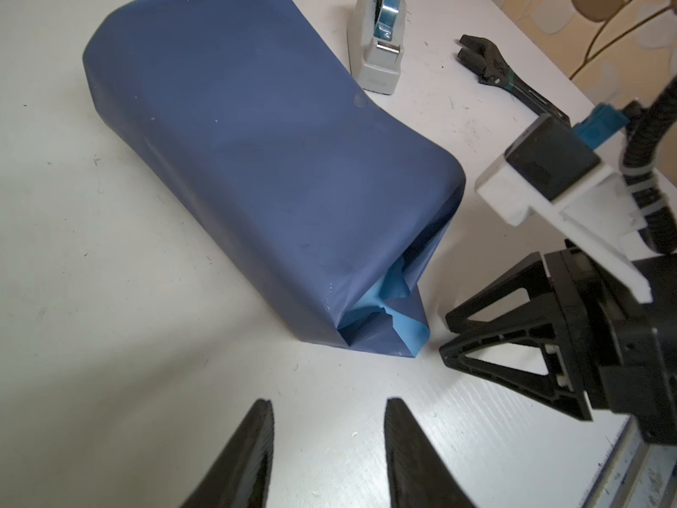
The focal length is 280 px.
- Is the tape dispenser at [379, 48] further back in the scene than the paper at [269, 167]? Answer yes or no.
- yes
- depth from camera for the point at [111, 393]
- roughly 16.3 centimeters
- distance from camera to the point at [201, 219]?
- roughly 18.3 centimeters
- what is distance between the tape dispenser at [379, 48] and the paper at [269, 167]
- roughly 23.0 centimeters
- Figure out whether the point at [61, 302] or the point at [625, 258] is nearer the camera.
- the point at [625, 258]
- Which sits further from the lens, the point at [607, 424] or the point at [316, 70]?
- the point at [607, 424]
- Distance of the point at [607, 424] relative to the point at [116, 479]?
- roughly 37.0 centimeters
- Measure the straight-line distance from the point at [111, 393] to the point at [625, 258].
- roughly 28.3 centimeters
